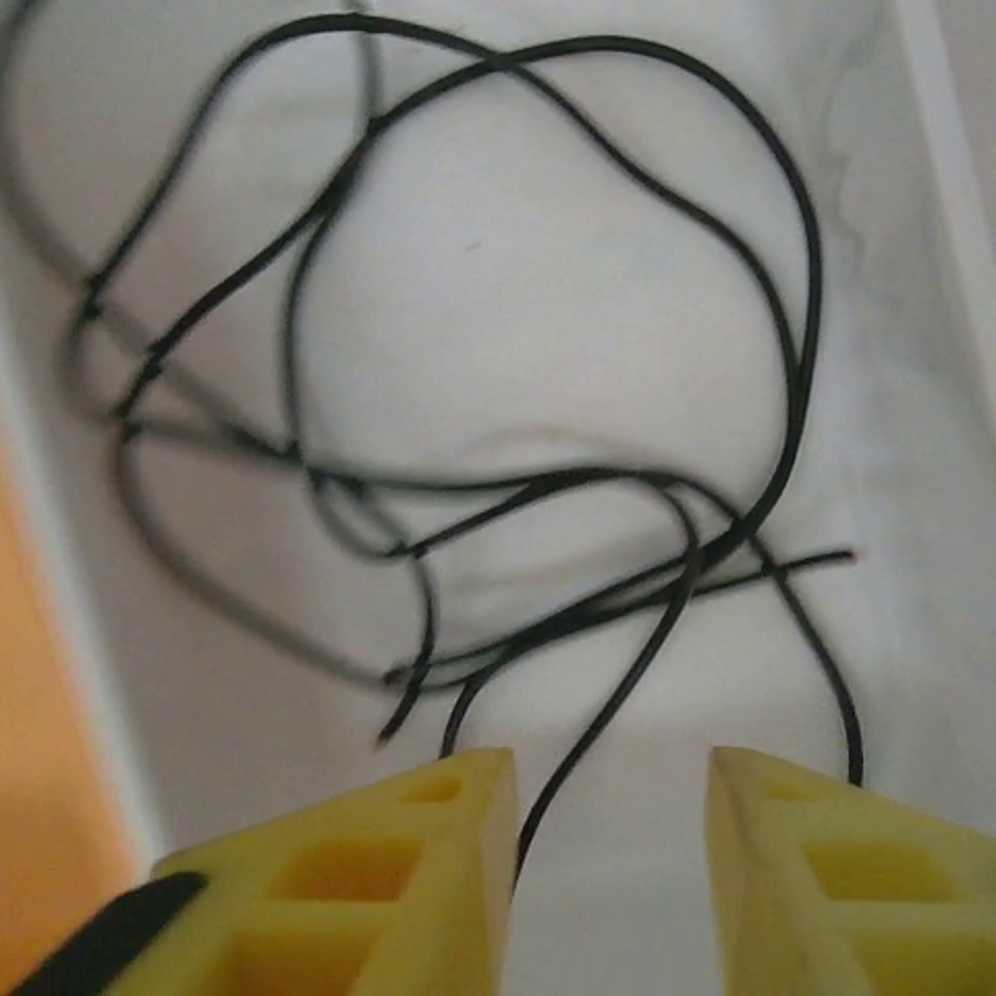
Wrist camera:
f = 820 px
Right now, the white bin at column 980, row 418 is 0.08 metres from the gripper tips.
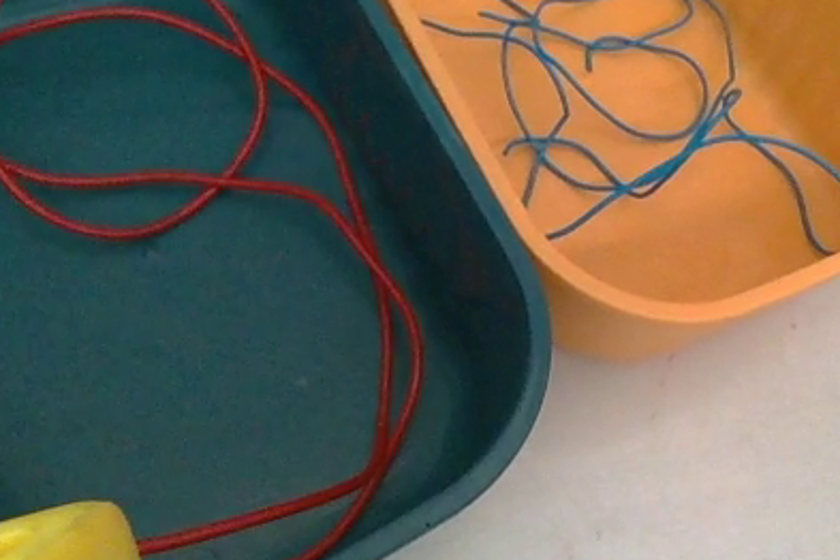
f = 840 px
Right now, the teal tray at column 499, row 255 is 0.13 metres from the gripper tips.
